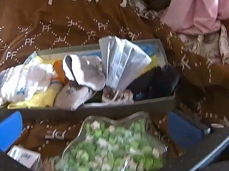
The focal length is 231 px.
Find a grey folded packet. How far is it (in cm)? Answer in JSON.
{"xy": [123, 64], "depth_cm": 42.2}
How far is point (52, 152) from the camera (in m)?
0.351
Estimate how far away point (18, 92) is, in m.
0.421
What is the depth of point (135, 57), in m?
0.423
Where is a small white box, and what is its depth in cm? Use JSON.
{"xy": [25, 156], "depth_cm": 32.2}
